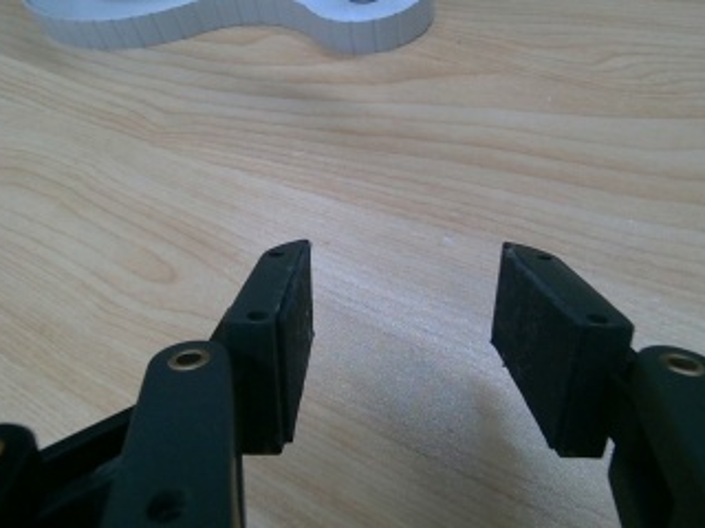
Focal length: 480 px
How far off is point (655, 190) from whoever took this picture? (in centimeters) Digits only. 14.6
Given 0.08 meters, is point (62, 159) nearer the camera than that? No.
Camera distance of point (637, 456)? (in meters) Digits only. 0.065
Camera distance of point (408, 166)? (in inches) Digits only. 6.6
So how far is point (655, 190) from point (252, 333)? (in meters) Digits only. 0.137
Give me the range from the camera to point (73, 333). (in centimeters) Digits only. 14.5
